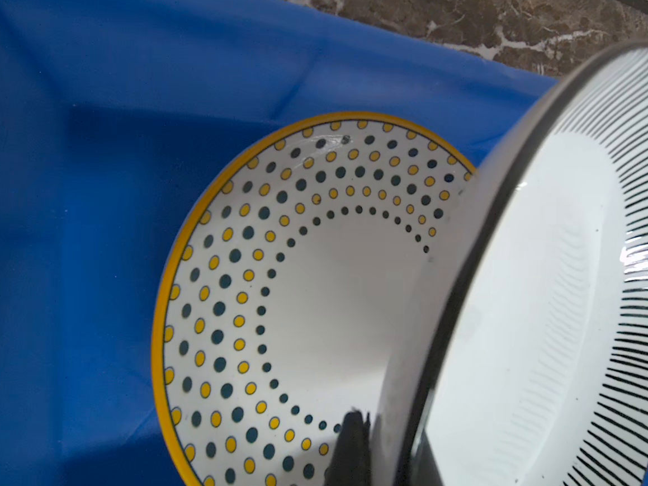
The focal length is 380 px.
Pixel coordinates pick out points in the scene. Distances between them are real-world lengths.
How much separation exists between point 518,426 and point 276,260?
0.135 meters

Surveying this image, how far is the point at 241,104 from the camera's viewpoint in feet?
0.620

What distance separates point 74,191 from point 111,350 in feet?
0.231

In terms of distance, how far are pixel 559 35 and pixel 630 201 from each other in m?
0.262

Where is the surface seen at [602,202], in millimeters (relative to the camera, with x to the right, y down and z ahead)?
(123, -17, 149)

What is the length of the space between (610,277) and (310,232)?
0.508 feet

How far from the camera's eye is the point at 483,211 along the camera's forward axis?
0.208 ft

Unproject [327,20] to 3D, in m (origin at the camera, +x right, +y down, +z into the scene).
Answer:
(0.002, -0.076, 0.134)

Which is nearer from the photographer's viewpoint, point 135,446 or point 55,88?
point 55,88

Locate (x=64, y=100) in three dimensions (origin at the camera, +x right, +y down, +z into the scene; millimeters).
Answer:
(-113, -60, 184)

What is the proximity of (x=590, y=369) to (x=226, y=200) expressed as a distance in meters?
0.193

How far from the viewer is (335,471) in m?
0.076

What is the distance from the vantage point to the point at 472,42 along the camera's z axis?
0.285 metres

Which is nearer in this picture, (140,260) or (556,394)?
(556,394)

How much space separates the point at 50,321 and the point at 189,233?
0.219 feet

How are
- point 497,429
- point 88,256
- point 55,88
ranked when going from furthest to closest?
point 88,256
point 55,88
point 497,429

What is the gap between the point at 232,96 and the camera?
18.0 centimetres

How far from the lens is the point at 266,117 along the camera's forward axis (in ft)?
0.685

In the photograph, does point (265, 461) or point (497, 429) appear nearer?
point (497, 429)

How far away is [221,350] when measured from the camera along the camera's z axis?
0.189m

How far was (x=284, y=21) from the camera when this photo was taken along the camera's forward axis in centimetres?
12.9

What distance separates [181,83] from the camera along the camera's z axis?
167mm

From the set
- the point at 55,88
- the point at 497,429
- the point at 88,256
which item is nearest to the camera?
the point at 497,429
